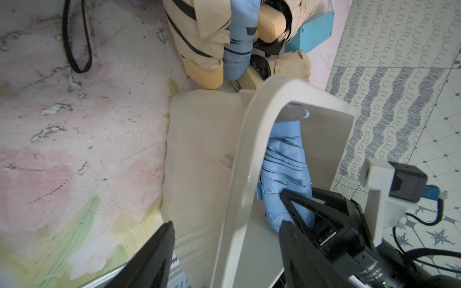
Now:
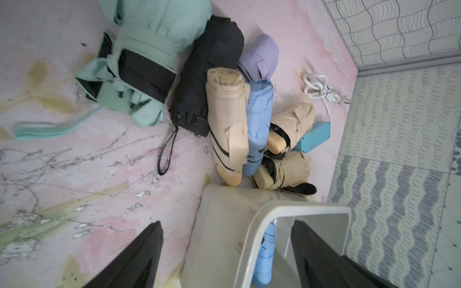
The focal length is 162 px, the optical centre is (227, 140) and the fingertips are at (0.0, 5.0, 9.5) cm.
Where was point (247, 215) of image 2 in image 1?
[239, 110]
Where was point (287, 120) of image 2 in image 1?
out of view
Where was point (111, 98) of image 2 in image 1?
out of view
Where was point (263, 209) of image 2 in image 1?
[267, 84]
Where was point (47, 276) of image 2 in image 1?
out of view
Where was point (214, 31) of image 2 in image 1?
out of view
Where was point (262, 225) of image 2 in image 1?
[269, 111]
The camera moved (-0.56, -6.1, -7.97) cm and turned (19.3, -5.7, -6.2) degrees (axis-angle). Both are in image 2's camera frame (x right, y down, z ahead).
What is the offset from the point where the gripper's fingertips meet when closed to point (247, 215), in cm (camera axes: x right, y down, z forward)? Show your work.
Match in image 1: (239, 110)
Lens distortion: small, but non-square pixels can throw off triangulation
Estimated depth ≈ 17.4 cm
Right of the camera ≈ 2.2 cm
Down from the camera ≈ 7.6 cm
Offset = (right, down, depth) - fingertips = (2.2, 7.6, 17.4) - (0.0, 5.0, 9.5) = (2.2, 2.6, 7.9) cm
Between the fingers? no
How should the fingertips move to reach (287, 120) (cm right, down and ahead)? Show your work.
Match in image 1: out of view, so can't triangulate
Estimated depth ≈ 32.1 cm
Right of the camera ≈ 11.9 cm
Down from the camera ≈ -3.7 cm
Offset = (right, down, depth) - fingertips = (11.9, -3.7, 32.1) - (0.0, 5.0, 9.5) = (11.9, -8.7, 22.6) cm
Between the fingers? no
